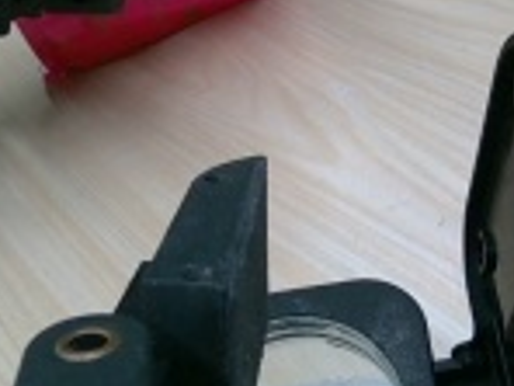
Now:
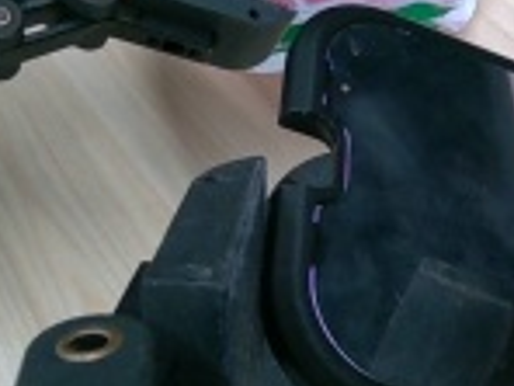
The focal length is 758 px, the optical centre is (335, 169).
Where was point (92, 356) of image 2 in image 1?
on the gripper
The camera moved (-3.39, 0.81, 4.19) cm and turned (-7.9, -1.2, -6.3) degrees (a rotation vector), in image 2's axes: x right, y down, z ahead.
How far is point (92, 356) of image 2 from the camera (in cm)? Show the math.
Same point in image 1: it moves with the camera, so can't triangulate
Depth ≈ 6.6 cm
